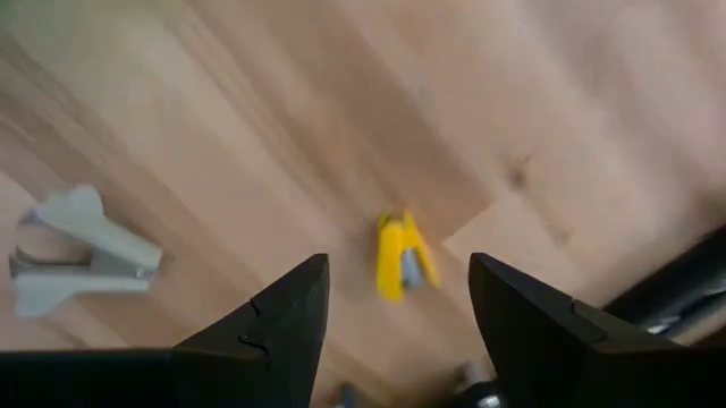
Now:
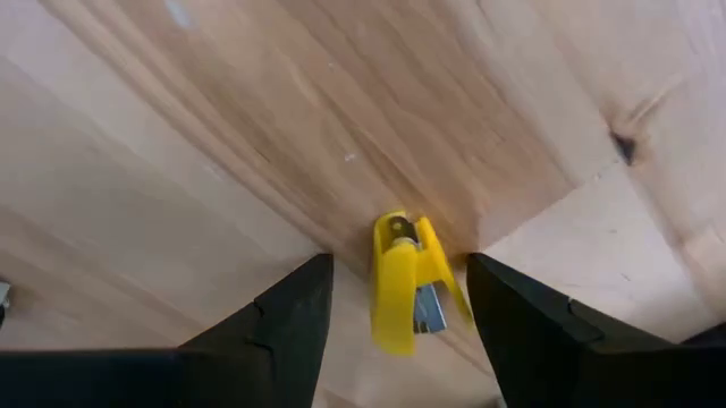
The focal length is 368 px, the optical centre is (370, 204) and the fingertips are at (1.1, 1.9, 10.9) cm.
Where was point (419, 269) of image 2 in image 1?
[403, 241]
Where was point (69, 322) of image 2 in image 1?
[187, 280]
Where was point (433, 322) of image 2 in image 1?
[413, 278]
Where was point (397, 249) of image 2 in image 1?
[392, 229]
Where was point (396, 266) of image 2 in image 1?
[389, 239]
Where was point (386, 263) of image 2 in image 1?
[383, 237]
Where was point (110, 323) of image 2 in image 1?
[213, 279]
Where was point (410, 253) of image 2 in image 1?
[397, 229]
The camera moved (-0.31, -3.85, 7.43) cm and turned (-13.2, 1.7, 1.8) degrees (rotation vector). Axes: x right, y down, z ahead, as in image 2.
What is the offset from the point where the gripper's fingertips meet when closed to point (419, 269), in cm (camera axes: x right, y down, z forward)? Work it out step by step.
Same point in image 1: (403, 241)
Lens distortion: small
Corrected for the turn = (403, 241) rotated by (13.2, -1.7, -1.8) degrees = (392, 155)
Shift in y = 155 - 269 = -114 px
Pixels from centre = 155 - 204 = -49 px
Depth = (focal length · move down - pixels from centre · move ahead) / shift = (368 · (-3.85) - (-49) · 7.43) / (-114) = (-1416.8 - (-364.07)) / (-114) = -1052.73 / (-114) = 9.2 cm
Right of the camera = (x - centre x) · depth / focal length = (419 - 370) · 9.2 / 368 = 1.2 cm
Down from the camera = (y - centre y) · depth / focal length = (269 - 204) · 9.2 / 368 = 1.6 cm
Offset = (right, down, depth) - fingertips = (1.2, 1.6, 9.2) - (1.1, 1.9, 10.9) = (0.1, -0.3, -1.7) cm
Is that point where the fingertips would close? yes
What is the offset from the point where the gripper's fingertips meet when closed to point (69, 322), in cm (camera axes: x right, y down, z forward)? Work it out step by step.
Same point in image 1: (187, 280)
Lens distortion: small
Corrected for the turn = (187, 280) rotated by (13.2, -1.7, -1.8) degrees = (179, 200)
Shift in y = 200 - 322 = -122 px
Pixels from centre = 200 - 204 = -4 px
Depth = (focal length · move down - pixels from centre · move ahead) / shift = (368 · (-3.85) - (-4) · 7.43) / (-122) = (-1416.8 - (-29.72)) / (-122) = -1387.08 / (-122) = 11.4 cm
Right of the camera ≈ -9.5 cm
Down from the camera ≈ 3.7 cm
Offset = (right, down, depth) - fingertips = (-9.5, 3.7, 11.4) - (1.1, 1.9, 10.9) = (-10.6, 1.8, 0.5) cm
Is that point where the fingertips would close? no
